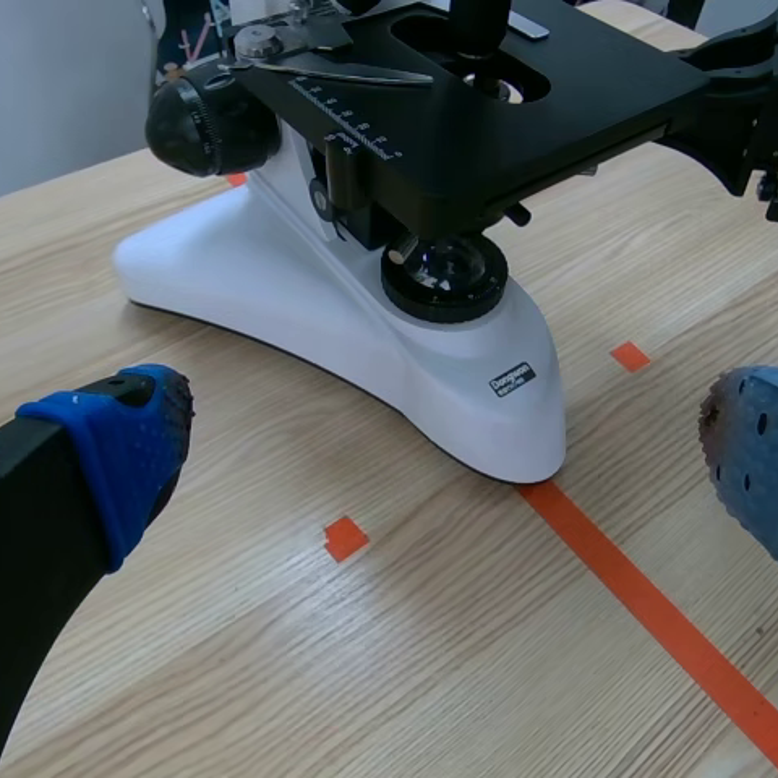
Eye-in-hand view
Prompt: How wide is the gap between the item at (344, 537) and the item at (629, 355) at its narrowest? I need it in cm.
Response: 20

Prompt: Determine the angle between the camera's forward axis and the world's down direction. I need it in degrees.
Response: 38

